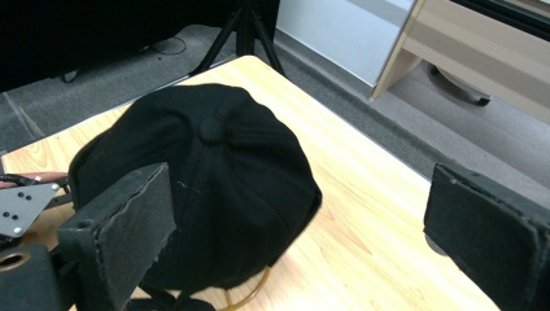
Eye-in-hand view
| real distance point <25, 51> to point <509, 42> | 193.7cm. |
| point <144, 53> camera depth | 163.1cm. |
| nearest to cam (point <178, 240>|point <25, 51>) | Point <178, 240>. |
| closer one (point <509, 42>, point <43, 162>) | Point <43, 162>. |
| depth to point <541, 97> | 107.3cm. |
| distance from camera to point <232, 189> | 17.8cm. |
